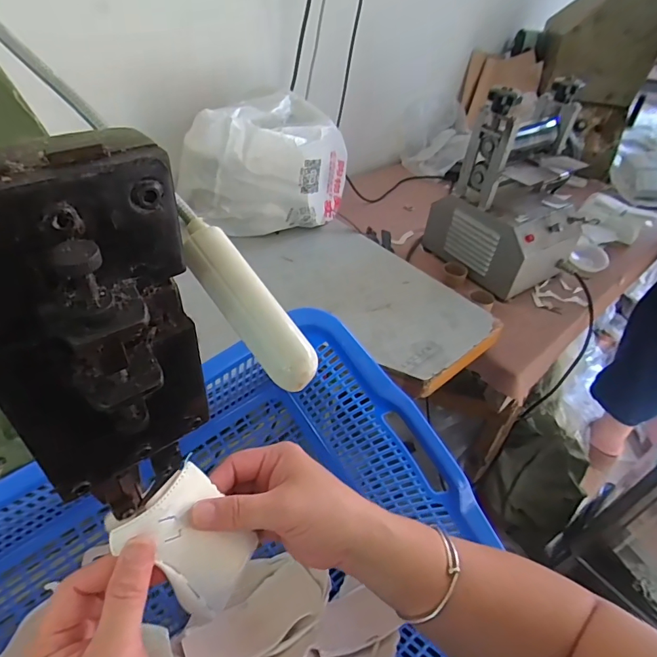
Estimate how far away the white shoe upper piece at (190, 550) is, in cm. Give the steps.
Opposite edges: (111, 513), (203, 619)
True span: about 8.8 cm
Span in pixels = sqrt((203 - 111)^2 + (619 - 513)^2) = 140 px
Focal length: about 440 px
Distance from the camera = focal length * true span / span in pixels = 440 * 8.8 / 140 = 27.7 cm
